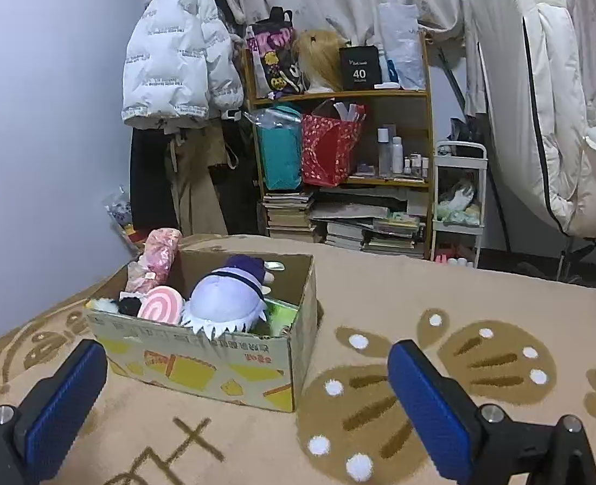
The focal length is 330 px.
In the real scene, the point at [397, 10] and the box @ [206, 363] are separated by 122.0cm, point to point.
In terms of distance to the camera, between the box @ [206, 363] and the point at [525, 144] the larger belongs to the point at [525, 144].
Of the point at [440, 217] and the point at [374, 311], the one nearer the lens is the point at [374, 311].
